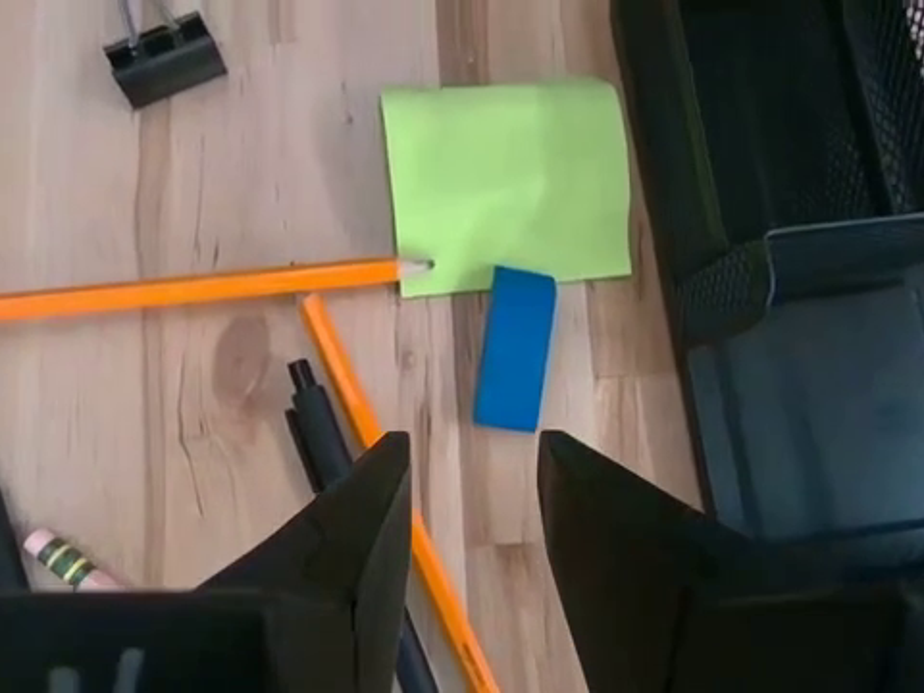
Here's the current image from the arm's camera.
the move, not forward, that aims the claw at the orange pencil at x=126, y=295?
=> 9.7 centimetres left; 0.7 centimetres up
What is the up/down distance the TCP must travel in the tool frame to align with the black clip at x=166, y=56?
=> 7.3 centimetres up
In gripper-forward terms, how far away is the orange pencil at x=126, y=295 from the tips?
=> 7.8 centimetres
If the gripper moves 20 centimetres in the direction it points, is it still short of the small blue block at x=514, y=347, or not? True or false?
=> False
Where does the organizer at x=838, y=366 sit laterally compared with the fingertips?
=> 12.5 centimetres right
What lateral correction lines the TCP up with the small blue block at x=514, y=347?
=> 1.7 centimetres right
